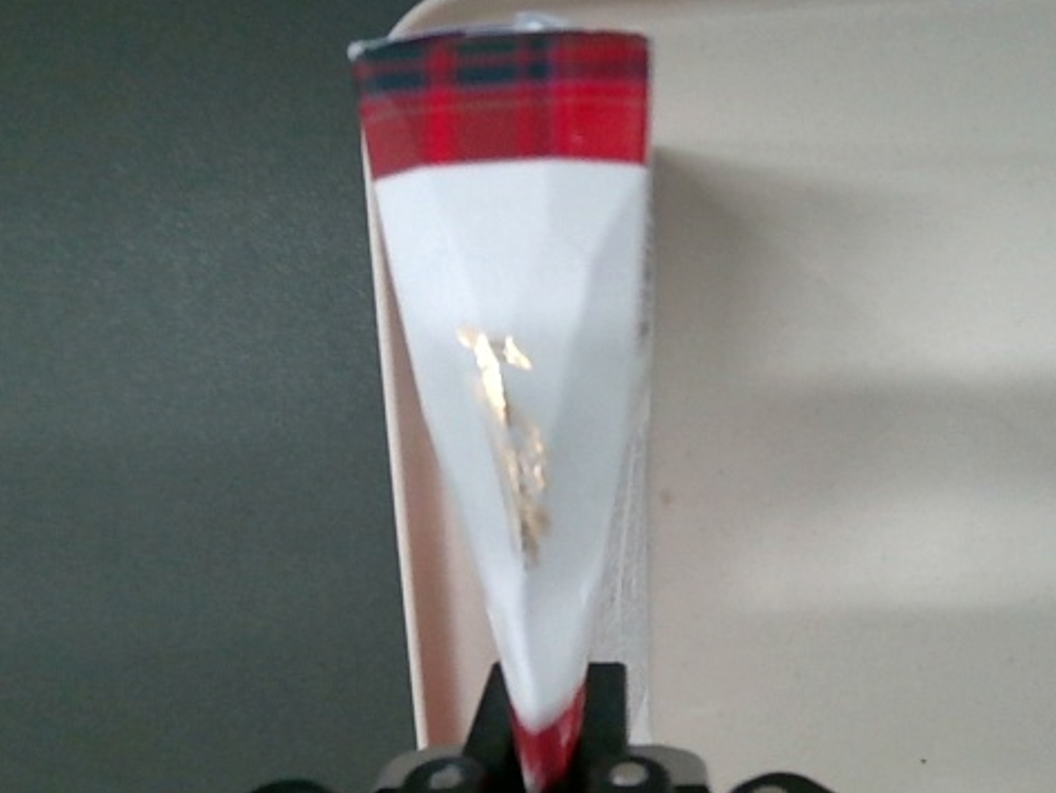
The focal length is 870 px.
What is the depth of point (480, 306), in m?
0.12
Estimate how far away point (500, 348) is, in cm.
11.5
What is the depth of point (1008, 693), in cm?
22.6
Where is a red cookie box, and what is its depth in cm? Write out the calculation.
Pixel: (522, 393)
Edges: (502, 30), (502, 669)
Size in pixels = 669 - 30 = 639 px
Physical size: about 8.7 cm
Depth = focal length * physical size / size in pixels = 870 * 8.7 / 639 = 11.8 cm
